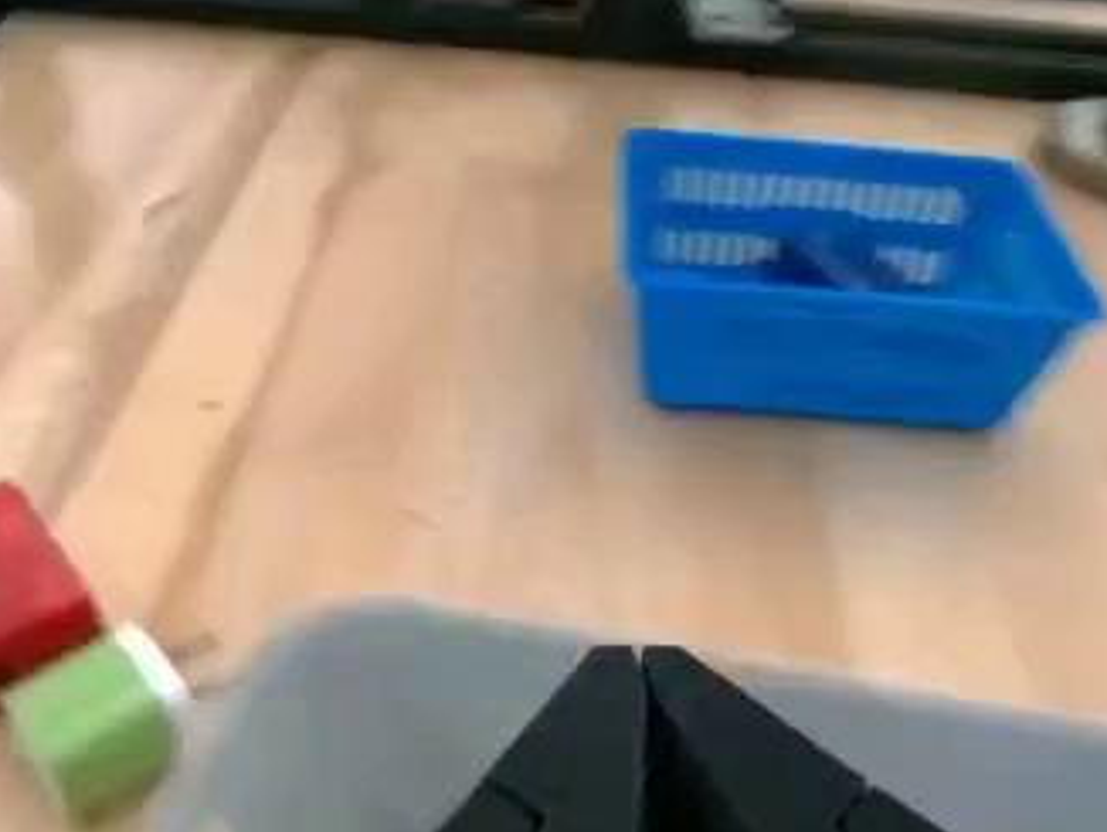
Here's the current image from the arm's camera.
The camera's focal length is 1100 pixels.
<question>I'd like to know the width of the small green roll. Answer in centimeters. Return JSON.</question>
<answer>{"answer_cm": 3.6}</answer>
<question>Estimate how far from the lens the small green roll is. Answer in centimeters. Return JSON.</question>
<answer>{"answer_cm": 24.4}</answer>
